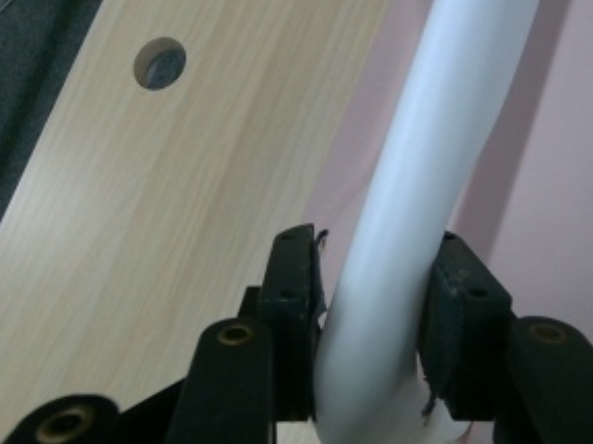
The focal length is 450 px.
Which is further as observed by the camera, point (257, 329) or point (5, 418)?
point (5, 418)

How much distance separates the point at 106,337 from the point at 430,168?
0.334 m

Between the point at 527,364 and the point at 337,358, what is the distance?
0.114ft

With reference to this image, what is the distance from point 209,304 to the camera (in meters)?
0.337

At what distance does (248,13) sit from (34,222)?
0.254 metres

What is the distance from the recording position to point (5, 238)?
395 mm

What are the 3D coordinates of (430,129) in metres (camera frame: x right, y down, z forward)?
(0.025, -0.017, 0.083)

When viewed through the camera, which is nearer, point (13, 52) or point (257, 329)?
point (257, 329)

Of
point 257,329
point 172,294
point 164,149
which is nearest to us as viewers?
point 257,329

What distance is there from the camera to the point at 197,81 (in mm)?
382

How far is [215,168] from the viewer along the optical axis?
36.0 centimetres

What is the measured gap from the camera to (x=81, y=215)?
1.252 ft

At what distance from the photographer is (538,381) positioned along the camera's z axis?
0.058 meters

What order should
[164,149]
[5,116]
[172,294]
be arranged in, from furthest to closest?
[5,116] > [164,149] > [172,294]

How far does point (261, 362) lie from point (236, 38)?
1.199 ft

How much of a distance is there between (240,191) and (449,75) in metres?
0.277

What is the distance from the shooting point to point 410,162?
8.3 cm

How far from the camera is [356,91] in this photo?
1.107 feet

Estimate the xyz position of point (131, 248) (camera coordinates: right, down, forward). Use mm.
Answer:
(-130, 21, 363)

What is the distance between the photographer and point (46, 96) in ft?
3.951

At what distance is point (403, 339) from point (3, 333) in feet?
1.290

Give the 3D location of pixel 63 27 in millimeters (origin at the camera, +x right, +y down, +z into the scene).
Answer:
(-620, -519, 1238)

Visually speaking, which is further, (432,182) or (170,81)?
(170,81)
